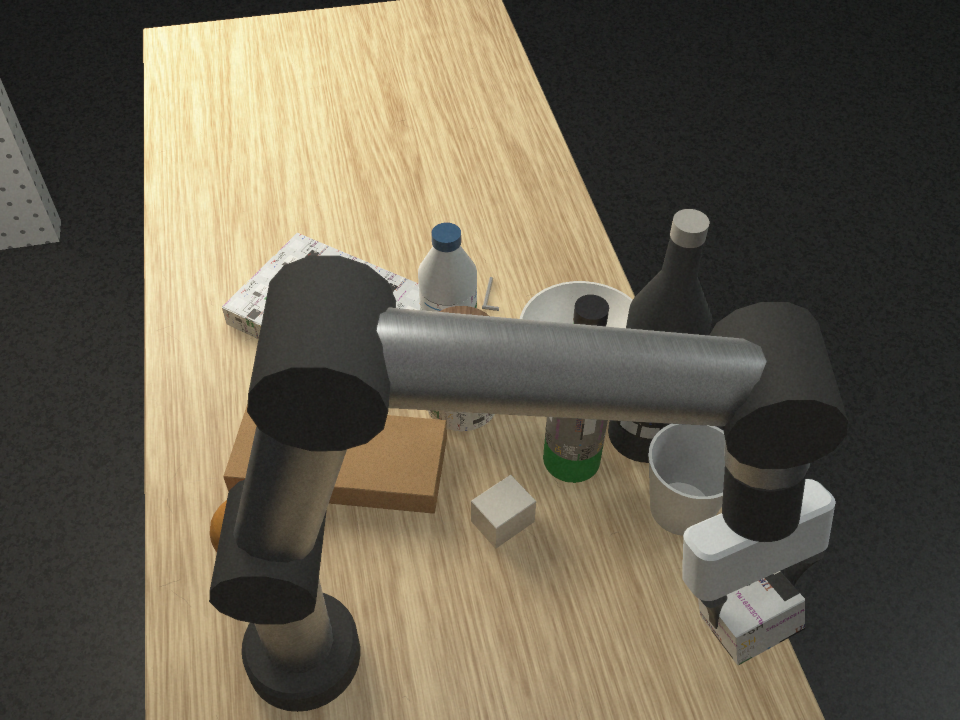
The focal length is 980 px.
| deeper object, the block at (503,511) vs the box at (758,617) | the block |
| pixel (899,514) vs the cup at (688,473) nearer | the cup at (688,473) |
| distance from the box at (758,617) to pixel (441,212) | 0.69 m |
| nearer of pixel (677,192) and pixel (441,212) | pixel (441,212) |
